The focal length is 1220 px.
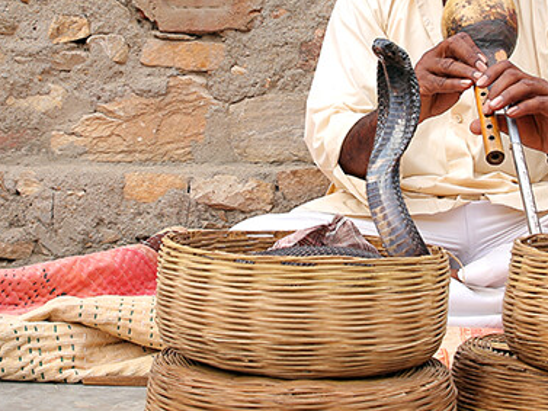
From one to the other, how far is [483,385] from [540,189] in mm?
939

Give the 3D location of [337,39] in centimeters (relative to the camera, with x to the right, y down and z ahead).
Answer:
(14, -36, 263)

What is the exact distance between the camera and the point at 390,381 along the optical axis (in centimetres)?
164

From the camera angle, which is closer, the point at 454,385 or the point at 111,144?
the point at 454,385

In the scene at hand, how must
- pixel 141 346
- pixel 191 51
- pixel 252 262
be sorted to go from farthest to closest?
pixel 191 51
pixel 141 346
pixel 252 262

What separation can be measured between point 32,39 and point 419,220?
1.23m

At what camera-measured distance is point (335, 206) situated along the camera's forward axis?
2669 millimetres

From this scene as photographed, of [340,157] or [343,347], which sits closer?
[343,347]

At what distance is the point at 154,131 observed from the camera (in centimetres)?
326

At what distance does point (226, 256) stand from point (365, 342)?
0.21 metres

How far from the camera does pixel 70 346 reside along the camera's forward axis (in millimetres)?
2260

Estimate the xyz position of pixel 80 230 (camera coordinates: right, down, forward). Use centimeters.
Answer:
(-50, 6, 319)

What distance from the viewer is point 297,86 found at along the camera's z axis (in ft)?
10.6

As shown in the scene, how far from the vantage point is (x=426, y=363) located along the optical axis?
1.76m

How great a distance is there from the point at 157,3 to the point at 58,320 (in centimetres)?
119

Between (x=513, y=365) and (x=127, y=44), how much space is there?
1808 mm

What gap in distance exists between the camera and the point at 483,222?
2.65 m

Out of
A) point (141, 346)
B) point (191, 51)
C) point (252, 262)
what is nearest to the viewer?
point (252, 262)

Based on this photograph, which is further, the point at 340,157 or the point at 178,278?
the point at 340,157

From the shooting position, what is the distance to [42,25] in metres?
3.26

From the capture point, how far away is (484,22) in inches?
78.9

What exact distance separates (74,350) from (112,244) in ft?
3.09

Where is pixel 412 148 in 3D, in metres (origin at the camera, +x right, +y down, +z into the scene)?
(0.31, -0.13, 2.68)
